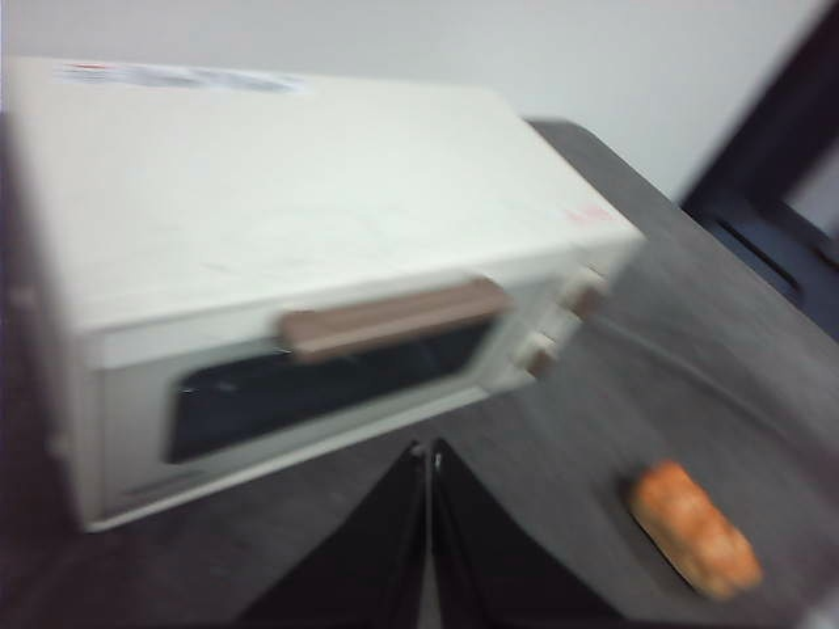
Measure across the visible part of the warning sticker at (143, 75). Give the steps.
True size ≈ 14.9 cm
Edges: (55, 71), (303, 83)
Apparent size = √((303 − 55)² + (83 − 71)²) = 248 px
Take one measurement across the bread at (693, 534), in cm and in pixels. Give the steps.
True size ≈ 5.5 cm
Edges: (668, 557), (719, 512)
Apparent size = √((719 − 668)² + (557 − 512)²) = 68 px
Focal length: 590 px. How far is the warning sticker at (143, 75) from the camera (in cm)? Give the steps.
Distance = focal length × true size / apparent size = 590 × 14.9 / 248 = 35.4 cm
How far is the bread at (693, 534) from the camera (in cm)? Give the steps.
Distance = focal length × true size / apparent size = 590 × 5.5 / 68 = 47.7 cm
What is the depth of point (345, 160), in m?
0.366
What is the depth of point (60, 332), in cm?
23.5
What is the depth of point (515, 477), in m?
0.500
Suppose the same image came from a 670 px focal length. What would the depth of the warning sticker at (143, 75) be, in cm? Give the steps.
Distance = focal length × true size / apparent size = 670 × 14.9 / 248 = 40.3 cm
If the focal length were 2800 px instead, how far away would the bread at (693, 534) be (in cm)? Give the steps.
Distance = focal length × true size / apparent size = 2800 × 5.5 / 68 = 226.5 cm
